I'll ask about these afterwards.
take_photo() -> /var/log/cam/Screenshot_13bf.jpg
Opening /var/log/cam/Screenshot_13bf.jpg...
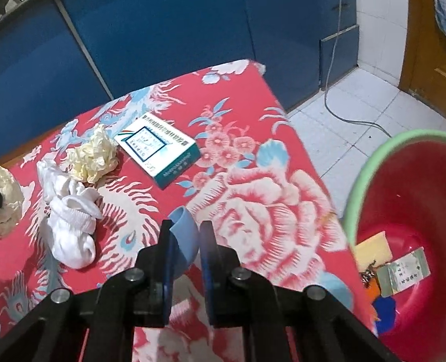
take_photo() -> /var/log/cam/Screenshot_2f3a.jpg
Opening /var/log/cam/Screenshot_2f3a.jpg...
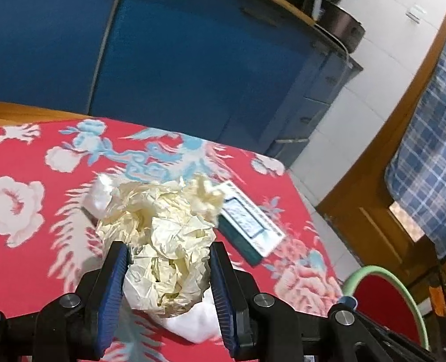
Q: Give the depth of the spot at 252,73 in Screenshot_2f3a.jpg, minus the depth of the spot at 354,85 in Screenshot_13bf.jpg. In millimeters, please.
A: -311
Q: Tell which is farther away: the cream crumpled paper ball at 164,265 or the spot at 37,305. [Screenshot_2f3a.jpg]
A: spot at 37,305
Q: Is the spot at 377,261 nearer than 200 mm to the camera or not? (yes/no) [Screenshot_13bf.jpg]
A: no
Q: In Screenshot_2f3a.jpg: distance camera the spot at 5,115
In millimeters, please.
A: 235
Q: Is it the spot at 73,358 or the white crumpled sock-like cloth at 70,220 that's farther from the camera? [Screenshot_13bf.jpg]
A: white crumpled sock-like cloth at 70,220
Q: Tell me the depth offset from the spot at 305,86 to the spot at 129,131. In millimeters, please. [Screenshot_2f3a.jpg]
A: -708
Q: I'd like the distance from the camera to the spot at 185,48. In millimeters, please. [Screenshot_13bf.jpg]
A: 575
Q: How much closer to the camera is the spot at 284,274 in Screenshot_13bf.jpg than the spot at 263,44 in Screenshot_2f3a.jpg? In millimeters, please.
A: 544
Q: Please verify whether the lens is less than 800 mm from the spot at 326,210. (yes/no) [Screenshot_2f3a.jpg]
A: no
